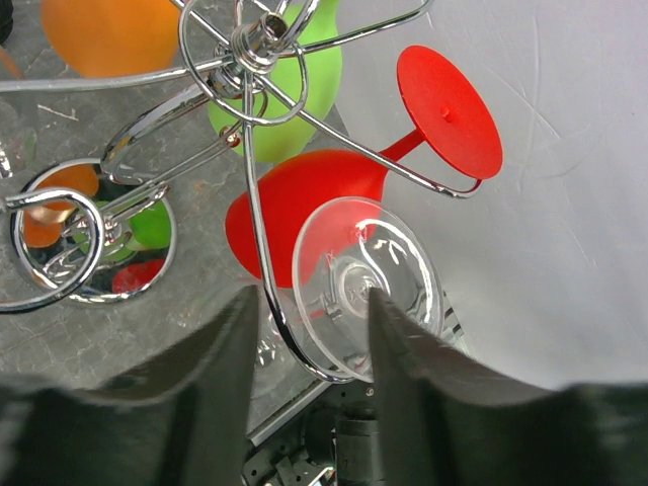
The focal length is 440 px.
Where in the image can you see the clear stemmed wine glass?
(361, 273)

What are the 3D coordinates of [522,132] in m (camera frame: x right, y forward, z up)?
(0.236, 0.519, 0.132)

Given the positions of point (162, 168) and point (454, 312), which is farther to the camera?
point (454, 312)

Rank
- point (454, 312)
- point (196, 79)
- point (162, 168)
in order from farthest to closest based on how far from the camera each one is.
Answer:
point (454, 312) > point (162, 168) > point (196, 79)

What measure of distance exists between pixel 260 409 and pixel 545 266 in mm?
396

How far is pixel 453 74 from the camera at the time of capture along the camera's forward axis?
0.229 m

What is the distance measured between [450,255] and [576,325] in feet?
0.622

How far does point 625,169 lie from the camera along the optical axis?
460 millimetres

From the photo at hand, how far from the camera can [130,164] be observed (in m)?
0.452

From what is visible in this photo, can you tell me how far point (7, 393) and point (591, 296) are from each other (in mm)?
617

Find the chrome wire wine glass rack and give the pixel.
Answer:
(252, 49)

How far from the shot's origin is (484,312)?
658 millimetres

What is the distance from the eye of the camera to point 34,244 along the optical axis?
1.232ft

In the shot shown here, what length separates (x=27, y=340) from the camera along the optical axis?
1.210 feet

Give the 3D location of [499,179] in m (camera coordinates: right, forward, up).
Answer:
(0.225, 0.560, 0.081)

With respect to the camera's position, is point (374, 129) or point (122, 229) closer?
point (122, 229)

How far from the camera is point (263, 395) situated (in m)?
0.485

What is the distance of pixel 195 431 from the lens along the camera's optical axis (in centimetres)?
6.3

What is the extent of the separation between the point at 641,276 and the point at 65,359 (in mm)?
598
